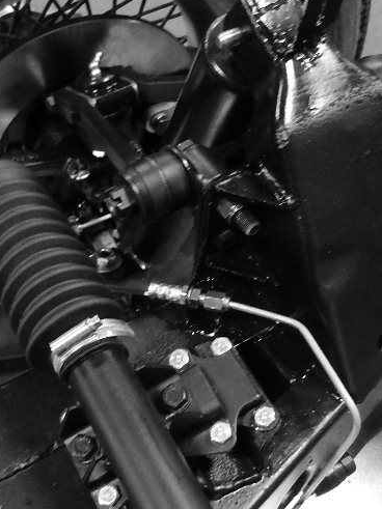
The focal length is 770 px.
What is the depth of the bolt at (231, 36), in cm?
53.0
